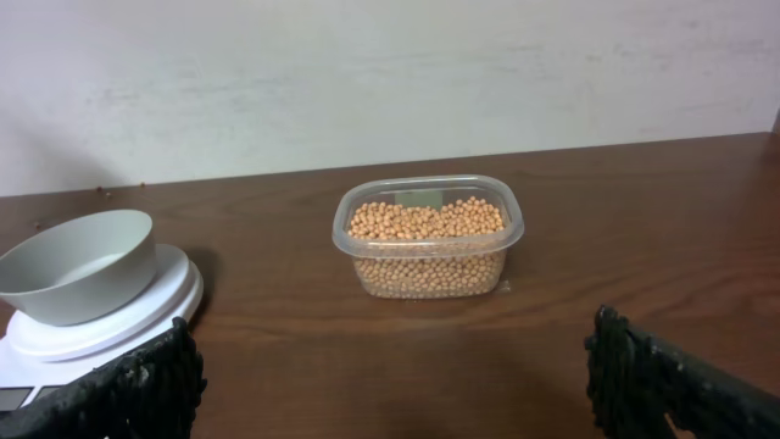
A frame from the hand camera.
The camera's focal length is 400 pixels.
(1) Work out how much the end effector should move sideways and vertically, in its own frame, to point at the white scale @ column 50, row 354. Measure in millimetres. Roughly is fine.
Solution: 250 left; 142 down
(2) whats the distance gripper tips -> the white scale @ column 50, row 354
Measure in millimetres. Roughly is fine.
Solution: 324
